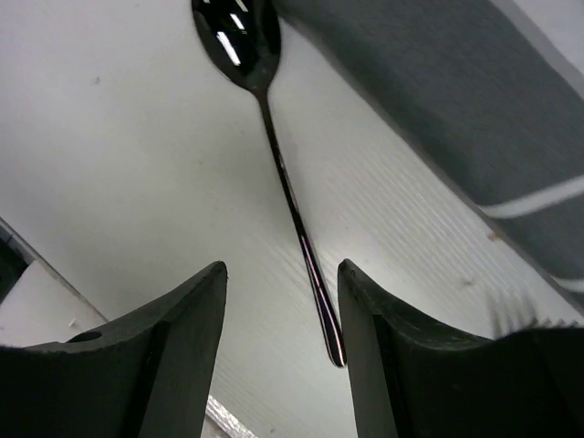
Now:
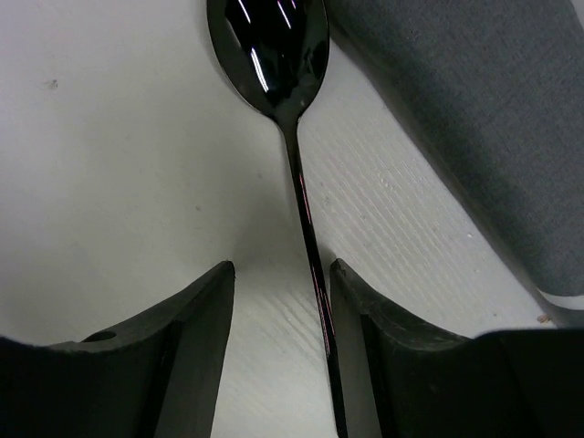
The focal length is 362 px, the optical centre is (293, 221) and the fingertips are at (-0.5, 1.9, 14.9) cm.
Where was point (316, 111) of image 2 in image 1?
[283, 83]
